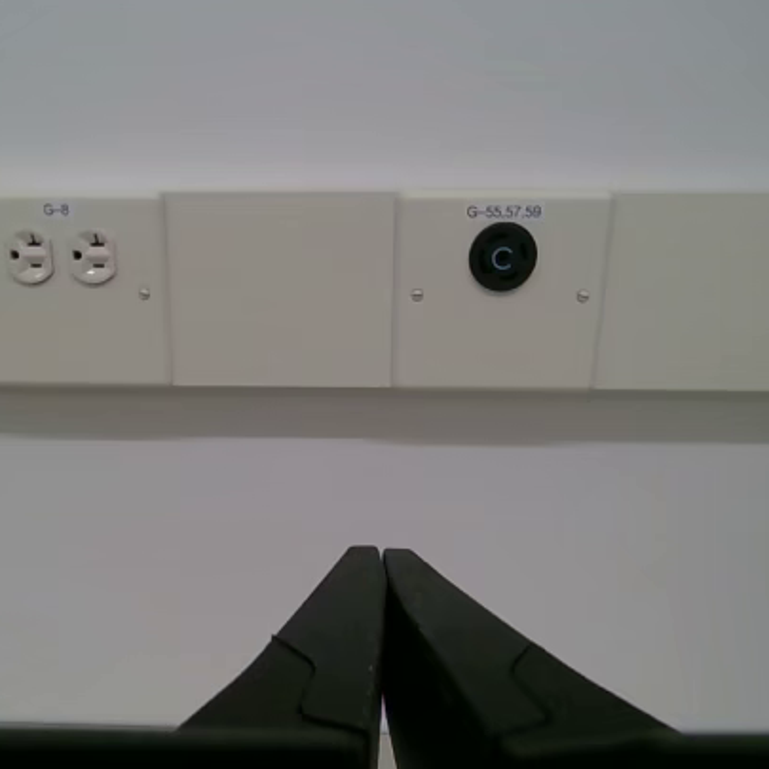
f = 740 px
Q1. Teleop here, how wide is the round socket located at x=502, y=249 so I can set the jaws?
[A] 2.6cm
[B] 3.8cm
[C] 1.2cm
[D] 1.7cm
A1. B

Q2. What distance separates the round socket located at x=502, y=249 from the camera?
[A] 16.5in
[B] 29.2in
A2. A

